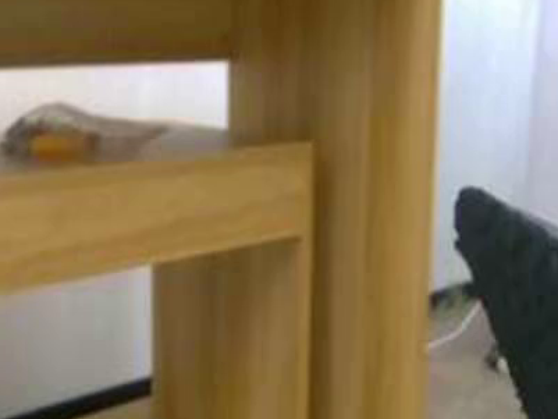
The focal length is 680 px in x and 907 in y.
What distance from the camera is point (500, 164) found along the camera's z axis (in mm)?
2226

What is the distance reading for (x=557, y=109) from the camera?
61.14 inches

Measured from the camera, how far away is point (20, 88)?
1171mm

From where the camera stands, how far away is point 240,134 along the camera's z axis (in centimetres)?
102.9

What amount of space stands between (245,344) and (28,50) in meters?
0.45

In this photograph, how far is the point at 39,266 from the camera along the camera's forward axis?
0.67m

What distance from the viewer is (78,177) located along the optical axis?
694mm

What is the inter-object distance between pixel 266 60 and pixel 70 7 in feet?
0.99

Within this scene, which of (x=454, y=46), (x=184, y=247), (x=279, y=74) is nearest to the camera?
(x=184, y=247)

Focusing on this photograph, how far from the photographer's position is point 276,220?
0.88 metres

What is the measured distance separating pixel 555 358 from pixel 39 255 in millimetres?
631

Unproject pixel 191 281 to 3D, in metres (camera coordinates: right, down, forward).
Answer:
(-0.145, 0.088, 1.102)

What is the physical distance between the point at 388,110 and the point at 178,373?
50.8 centimetres

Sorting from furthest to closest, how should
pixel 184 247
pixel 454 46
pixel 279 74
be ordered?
pixel 454 46
pixel 279 74
pixel 184 247

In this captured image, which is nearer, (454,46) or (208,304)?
(208,304)

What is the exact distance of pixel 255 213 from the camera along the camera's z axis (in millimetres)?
857

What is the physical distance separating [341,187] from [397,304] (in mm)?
137

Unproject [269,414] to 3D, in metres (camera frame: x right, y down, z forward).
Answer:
(-0.018, 0.220, 0.992)

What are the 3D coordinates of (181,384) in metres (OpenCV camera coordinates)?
(-0.168, 0.225, 1.153)

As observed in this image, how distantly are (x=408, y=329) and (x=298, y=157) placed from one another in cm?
20.9

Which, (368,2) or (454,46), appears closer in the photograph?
(368,2)

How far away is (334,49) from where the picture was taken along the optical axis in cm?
93.7
